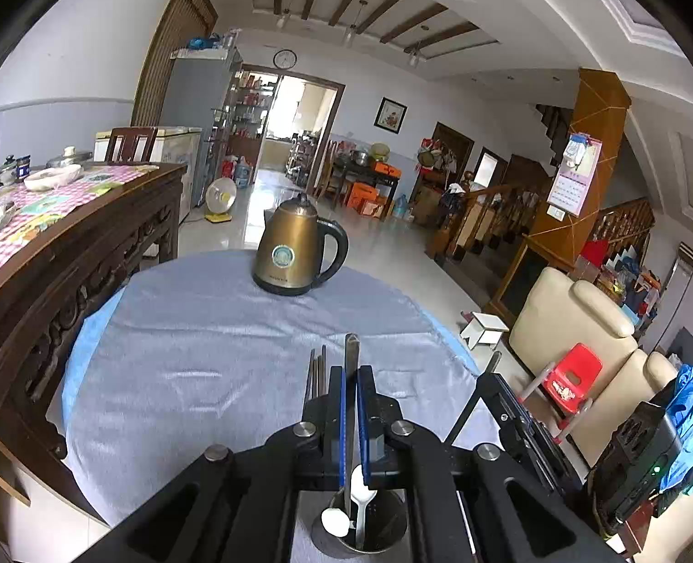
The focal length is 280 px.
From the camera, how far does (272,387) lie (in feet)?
1.38

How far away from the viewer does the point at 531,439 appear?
0.389 ft

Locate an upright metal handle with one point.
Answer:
[352,354]

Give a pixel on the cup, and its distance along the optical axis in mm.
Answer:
(363, 528), 205 mm

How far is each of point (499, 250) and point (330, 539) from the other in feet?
12.11

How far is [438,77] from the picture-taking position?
12.116 feet

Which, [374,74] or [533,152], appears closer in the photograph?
[374,74]

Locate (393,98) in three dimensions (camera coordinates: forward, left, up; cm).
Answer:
(414.9, -81.6, 323.8)

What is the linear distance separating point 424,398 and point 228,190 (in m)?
2.57

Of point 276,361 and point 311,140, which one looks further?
point 311,140

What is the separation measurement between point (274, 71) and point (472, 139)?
3.92m

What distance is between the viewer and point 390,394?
0.48 metres

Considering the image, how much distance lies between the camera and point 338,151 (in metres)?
4.38

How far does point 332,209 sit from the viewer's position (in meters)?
4.12

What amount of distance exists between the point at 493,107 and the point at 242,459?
635.9 cm

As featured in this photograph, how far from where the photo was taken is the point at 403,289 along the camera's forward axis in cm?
241.2

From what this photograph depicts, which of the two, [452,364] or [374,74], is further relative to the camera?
[374,74]

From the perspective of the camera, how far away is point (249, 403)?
0.38 m

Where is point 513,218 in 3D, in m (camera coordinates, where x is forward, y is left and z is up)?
(3.370, -2.329, 0.919)
